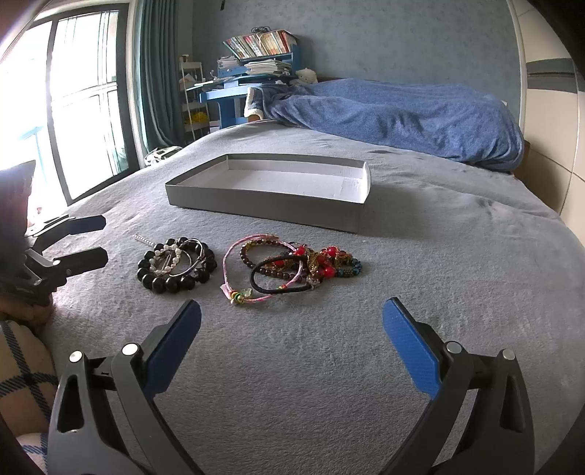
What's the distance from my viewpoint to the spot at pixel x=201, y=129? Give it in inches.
~79.8 in
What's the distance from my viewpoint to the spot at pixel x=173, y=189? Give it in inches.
~11.8 in
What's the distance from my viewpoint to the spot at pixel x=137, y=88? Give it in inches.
~52.3 in
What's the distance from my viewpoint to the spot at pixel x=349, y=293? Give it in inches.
~6.9 in
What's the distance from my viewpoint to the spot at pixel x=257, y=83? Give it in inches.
~50.7 in
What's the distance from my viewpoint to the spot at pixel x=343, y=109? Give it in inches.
~36.0 in
